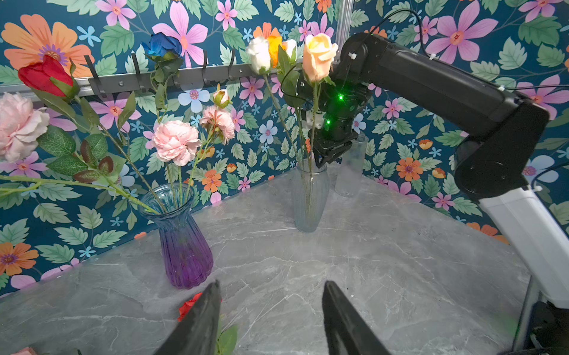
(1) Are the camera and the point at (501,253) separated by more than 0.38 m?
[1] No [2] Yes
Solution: 2
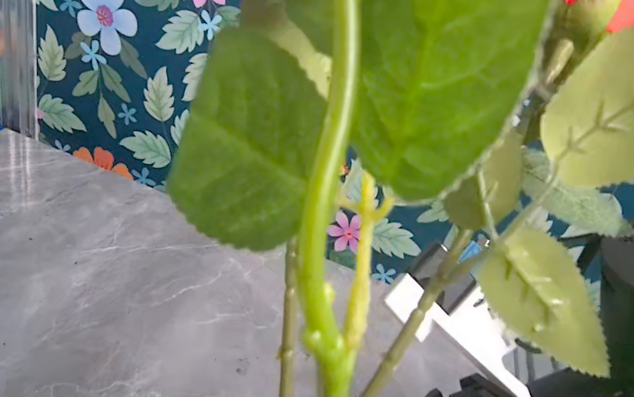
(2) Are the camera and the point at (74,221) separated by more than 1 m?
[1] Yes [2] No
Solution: 2
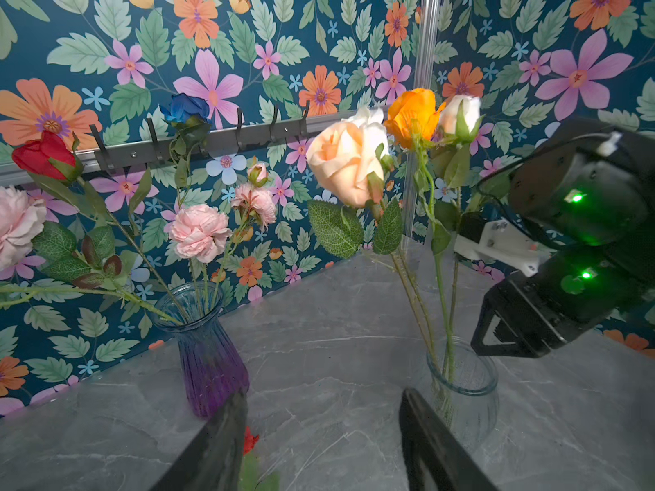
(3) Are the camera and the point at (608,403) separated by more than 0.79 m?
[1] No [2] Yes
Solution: 1
